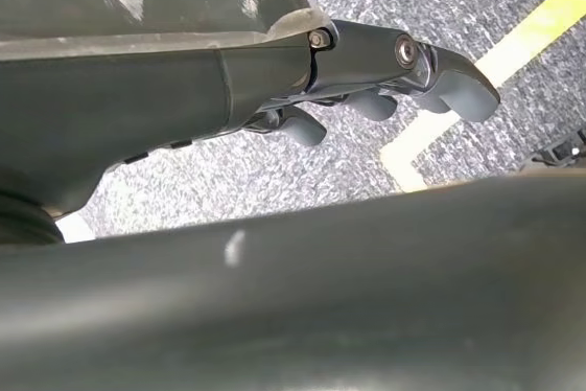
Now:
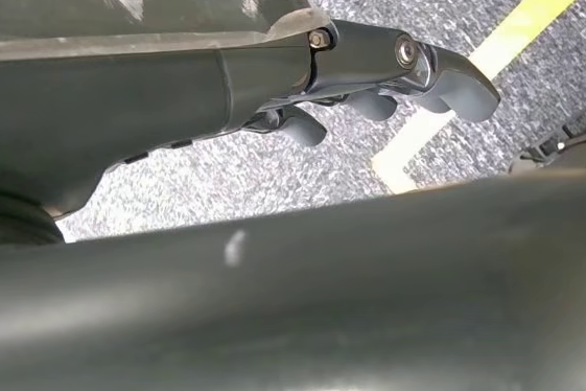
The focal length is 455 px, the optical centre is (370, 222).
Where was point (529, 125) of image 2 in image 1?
[543, 127]
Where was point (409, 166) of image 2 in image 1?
[418, 160]
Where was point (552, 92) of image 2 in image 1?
[569, 95]
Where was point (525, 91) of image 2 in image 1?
[542, 92]
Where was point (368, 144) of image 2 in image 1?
[377, 135]
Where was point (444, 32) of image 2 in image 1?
[463, 26]
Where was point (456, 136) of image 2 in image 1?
[468, 133]
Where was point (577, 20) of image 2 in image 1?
out of view
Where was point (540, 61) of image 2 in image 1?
[560, 62]
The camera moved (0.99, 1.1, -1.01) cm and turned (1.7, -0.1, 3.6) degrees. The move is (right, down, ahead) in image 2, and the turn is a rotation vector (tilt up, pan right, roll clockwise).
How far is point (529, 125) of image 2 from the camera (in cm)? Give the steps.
Match in image 1: (543, 127)
Lens distortion: small
With the camera's turn undone = (543, 127) rotated by (-1.7, 0.1, -3.6) degrees = (537, 130)
Shift in x = 537 - 529 = 8 px, too small to triangulate
Depth ≈ 76.1 cm
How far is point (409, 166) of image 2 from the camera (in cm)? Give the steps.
Match in image 1: (418, 160)
Lens distortion: small
With the camera's turn undone = (418, 160) rotated by (-1.7, 0.1, -3.6) degrees = (415, 171)
Shift in x = 415 - 409 = 6 px, too small to triangulate
Depth ≈ 91.3 cm
